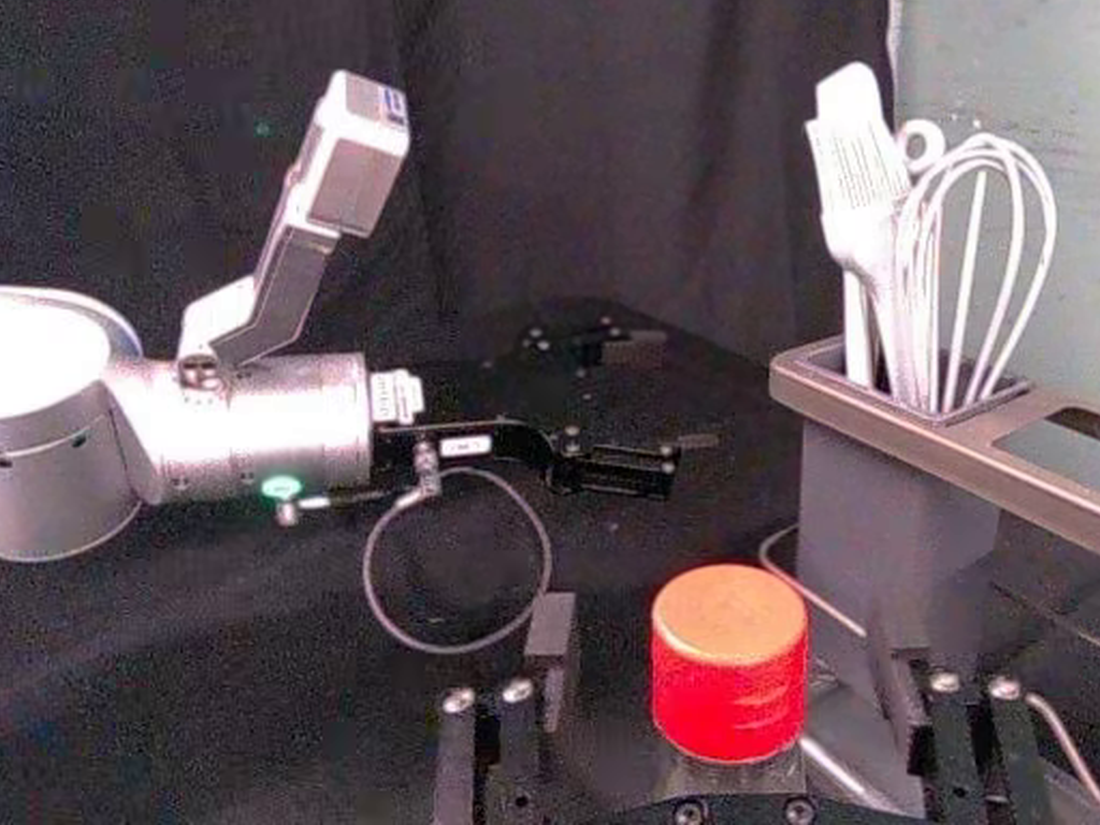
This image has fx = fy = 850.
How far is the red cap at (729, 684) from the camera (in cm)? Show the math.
Physical size ≈ 3.6 cm
Opposite edges: (729, 563), (729, 765)
Size in pixels = 765 - 563 = 202 px
Depth = focal length × physical size / size in pixels = 850 × 3.6 / 202 = 15.1 cm
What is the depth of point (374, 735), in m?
0.344
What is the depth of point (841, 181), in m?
0.269
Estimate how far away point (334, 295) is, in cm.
75.4
